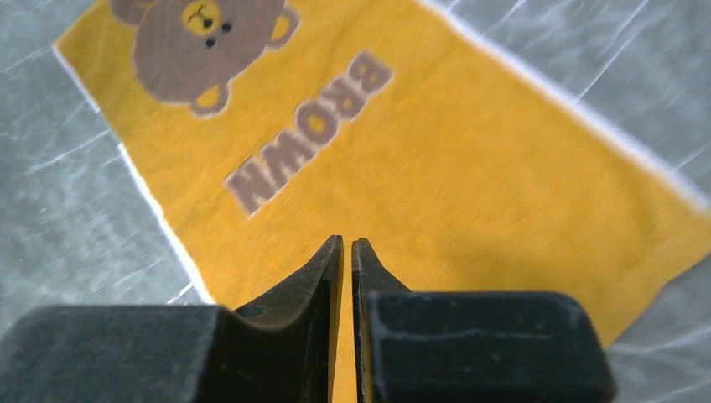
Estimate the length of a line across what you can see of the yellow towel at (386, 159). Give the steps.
Actual size ≈ 39.3 cm
Opposite edges: (117, 133), (667, 187)
Apparent size = sqrt((667 - 117)^2 + (187 - 133)^2) = 553 px
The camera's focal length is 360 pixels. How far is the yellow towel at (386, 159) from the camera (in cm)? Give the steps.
Distance from the camera = focal length * actual size / apparent size = 360 * 39.3 / 553 = 25.6 cm
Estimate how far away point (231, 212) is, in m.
0.258
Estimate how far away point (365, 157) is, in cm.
24.2
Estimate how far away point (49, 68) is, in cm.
35.4
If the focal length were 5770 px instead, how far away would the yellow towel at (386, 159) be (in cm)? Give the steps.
Distance from the camera = focal length * actual size / apparent size = 5770 * 39.3 / 553 = 410.1 cm
